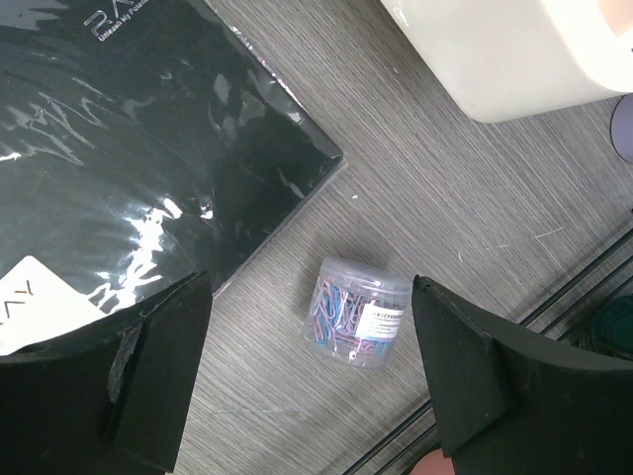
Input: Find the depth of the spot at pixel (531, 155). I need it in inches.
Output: 11.7 inches.
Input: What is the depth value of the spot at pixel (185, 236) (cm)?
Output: 24.4 centimeters.
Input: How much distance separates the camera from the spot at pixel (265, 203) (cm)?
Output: 25.5 centimeters.
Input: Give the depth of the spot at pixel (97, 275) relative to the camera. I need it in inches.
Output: 9.0 inches.
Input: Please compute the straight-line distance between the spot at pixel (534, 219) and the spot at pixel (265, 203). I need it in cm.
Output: 21.3 centimeters.
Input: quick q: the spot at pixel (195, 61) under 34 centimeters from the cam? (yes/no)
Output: Yes.
